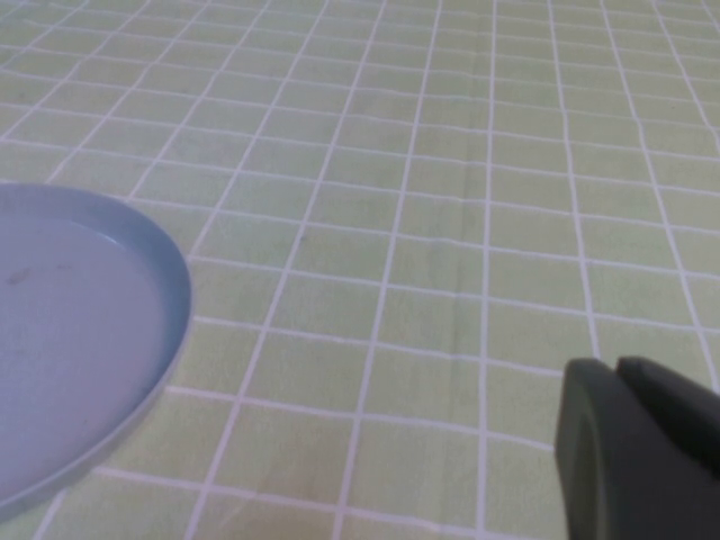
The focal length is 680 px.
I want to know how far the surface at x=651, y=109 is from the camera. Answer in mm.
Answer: 469
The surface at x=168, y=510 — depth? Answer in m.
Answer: 0.23
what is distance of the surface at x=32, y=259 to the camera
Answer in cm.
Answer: 32
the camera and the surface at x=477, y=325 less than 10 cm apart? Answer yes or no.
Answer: no
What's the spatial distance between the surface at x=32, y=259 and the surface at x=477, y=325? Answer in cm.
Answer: 21
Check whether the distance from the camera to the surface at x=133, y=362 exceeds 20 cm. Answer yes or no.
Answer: yes
